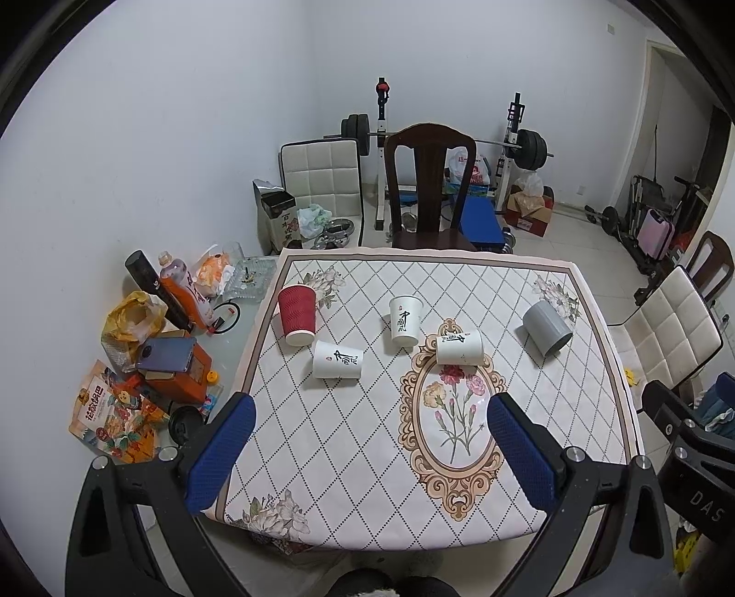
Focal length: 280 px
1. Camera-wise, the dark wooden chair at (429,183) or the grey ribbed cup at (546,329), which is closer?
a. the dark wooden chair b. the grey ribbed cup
b.
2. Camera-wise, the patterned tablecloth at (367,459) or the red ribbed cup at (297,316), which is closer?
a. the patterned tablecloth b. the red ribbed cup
a.
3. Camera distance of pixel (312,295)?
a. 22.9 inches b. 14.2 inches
a.
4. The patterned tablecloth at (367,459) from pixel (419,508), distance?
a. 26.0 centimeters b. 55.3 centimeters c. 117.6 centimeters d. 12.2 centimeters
d.
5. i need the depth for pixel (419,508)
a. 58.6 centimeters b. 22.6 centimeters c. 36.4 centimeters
c.
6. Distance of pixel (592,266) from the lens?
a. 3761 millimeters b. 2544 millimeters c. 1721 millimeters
c.
